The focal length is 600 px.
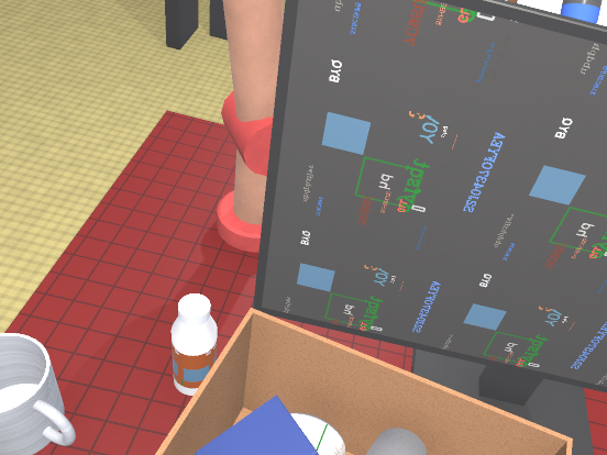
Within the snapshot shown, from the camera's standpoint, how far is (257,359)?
0.583 m

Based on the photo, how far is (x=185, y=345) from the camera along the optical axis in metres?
0.597

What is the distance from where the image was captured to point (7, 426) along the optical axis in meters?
0.551

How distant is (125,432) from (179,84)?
1.918 meters

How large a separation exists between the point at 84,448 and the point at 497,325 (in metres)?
0.426

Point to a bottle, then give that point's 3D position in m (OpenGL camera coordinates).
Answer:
(192, 343), at (-0.107, -0.114, -0.596)

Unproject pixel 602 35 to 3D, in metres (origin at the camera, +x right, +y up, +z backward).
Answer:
(0.195, 0.126, -0.375)

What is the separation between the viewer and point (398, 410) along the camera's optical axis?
0.544 m

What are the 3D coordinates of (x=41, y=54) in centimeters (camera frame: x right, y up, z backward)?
(-97.8, 65.0, -237.5)

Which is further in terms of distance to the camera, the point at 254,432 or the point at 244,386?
the point at 244,386

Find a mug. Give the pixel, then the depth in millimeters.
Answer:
(0, 386), 636 millimeters

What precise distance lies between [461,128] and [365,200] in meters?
0.108

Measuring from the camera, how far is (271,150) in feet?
1.630

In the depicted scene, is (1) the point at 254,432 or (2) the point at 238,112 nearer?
(1) the point at 254,432

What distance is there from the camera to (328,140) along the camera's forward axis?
1.566 ft

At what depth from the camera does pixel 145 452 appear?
61.1 cm

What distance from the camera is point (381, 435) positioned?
560mm

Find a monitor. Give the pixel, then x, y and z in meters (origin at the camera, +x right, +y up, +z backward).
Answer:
(550,207), at (0.203, 0.017, -0.473)

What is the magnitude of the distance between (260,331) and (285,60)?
9.62 inches
